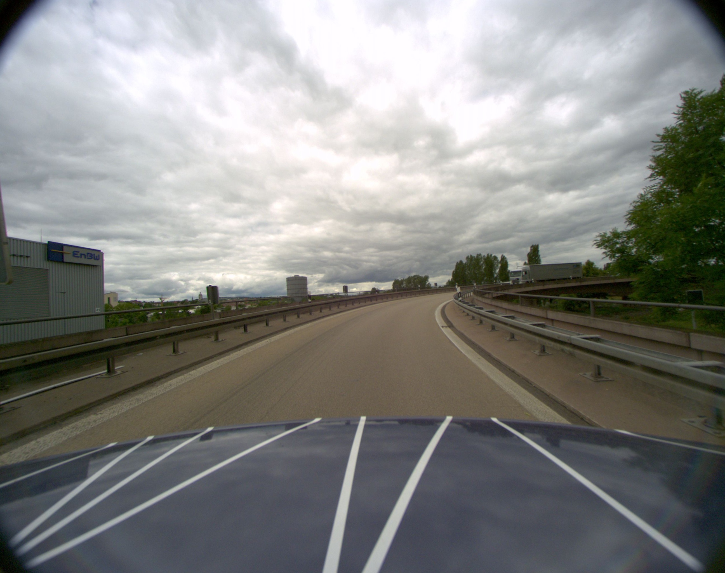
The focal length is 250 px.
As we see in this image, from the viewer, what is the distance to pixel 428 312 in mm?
14504

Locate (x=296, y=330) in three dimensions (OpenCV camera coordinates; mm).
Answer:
(-2587, 1568, 9784)

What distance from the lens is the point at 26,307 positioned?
81.2 ft

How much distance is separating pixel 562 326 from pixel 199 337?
8.36 m

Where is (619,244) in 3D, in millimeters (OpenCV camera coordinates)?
(6583, -1160, 6550)

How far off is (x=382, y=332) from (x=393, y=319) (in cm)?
318

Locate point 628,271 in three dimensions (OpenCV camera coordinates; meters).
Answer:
(6.90, -0.47, 6.64)

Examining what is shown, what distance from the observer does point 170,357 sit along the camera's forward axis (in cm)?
597

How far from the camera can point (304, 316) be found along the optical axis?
13.7 metres

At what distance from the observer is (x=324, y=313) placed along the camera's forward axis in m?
15.2

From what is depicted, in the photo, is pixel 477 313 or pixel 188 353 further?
pixel 477 313

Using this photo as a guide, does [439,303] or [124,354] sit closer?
[124,354]

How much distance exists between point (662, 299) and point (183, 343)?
11.2 metres

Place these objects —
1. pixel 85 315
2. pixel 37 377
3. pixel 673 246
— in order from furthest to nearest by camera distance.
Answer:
pixel 85 315 > pixel 673 246 > pixel 37 377

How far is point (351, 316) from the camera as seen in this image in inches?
559

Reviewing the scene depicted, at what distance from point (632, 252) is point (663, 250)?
4.22 ft

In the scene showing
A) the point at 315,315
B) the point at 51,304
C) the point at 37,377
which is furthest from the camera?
the point at 51,304

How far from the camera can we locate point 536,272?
47.2 meters

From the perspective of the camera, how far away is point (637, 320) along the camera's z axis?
144ft

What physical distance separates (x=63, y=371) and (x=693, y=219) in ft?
31.2

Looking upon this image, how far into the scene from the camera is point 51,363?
3.74 m

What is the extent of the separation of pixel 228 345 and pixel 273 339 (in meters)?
1.33

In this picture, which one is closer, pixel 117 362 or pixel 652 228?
pixel 117 362
